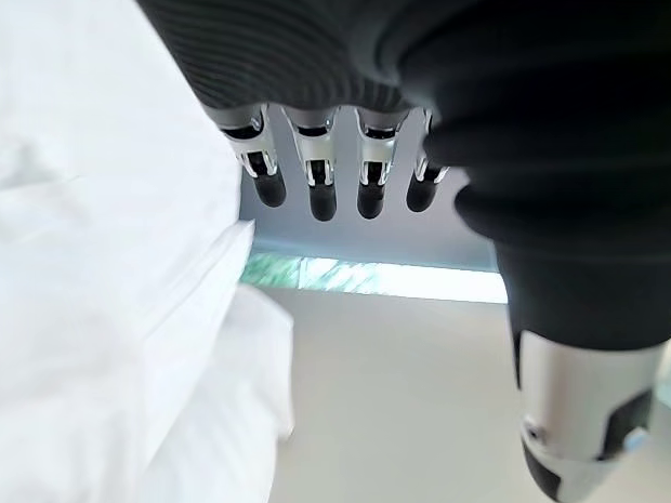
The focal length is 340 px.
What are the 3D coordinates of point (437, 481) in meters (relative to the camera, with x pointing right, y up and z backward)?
(0.258, -0.582, -0.812)

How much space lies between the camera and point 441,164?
72 mm

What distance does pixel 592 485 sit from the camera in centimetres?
8.6

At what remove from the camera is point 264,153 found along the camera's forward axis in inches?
5.97

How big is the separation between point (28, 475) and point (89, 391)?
0.071 metres

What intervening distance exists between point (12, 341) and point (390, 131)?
0.282m

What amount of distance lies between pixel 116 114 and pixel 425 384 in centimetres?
106.5

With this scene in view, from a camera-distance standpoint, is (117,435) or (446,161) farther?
(117,435)

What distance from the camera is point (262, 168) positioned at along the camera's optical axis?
16.2 cm

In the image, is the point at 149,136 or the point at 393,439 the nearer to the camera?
the point at 149,136

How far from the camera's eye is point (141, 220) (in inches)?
20.19

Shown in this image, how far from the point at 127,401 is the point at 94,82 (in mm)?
336

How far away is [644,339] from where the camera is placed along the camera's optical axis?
0.201 feet

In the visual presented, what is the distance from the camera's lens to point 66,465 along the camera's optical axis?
0.909 ft

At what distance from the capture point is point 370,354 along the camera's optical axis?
1196 millimetres

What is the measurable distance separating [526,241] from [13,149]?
36.5cm

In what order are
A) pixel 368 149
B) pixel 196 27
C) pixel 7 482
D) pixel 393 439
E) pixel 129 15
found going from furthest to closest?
1. pixel 393 439
2. pixel 129 15
3. pixel 7 482
4. pixel 368 149
5. pixel 196 27

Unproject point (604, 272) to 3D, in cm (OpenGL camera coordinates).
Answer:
(5.0, -0.4, -6.1)

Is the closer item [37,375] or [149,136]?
[37,375]

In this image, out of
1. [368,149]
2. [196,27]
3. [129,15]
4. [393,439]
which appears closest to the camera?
[196,27]

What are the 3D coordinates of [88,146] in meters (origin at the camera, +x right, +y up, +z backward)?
(-0.261, 0.110, -0.374)

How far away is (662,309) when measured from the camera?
2.30 inches

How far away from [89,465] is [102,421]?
1.51 inches
